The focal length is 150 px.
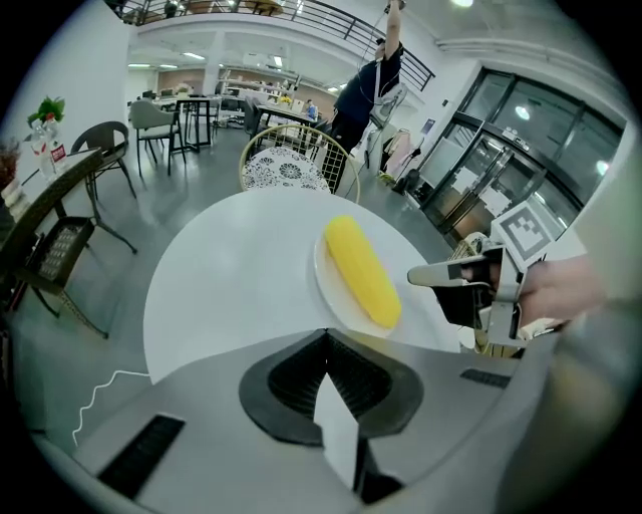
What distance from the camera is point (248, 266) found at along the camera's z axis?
169 mm

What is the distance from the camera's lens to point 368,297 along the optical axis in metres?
0.17

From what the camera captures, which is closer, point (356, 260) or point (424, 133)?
point (356, 260)

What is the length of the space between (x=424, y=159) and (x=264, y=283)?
5.09 metres

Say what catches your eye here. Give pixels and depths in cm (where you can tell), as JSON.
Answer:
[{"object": "corn", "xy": [360, 270], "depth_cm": 17.6}, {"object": "person", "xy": [367, 80]}]

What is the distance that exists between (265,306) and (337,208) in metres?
0.26

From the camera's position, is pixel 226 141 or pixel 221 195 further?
pixel 226 141

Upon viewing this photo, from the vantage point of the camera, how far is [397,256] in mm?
309

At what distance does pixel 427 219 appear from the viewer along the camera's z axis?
11.403 feet

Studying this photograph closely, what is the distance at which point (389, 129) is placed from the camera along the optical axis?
11.492 feet

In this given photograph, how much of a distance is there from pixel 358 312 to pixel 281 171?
2.198ft

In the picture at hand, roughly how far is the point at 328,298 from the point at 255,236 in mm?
129

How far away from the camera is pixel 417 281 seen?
0.20 metres

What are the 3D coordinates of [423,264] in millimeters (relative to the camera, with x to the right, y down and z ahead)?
(247, 21, 330)

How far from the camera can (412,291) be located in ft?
0.84

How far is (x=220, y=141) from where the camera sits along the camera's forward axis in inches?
75.31

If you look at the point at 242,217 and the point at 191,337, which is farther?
the point at 242,217

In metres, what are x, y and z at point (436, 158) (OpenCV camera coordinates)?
(3.106, -2.671, 3.121)
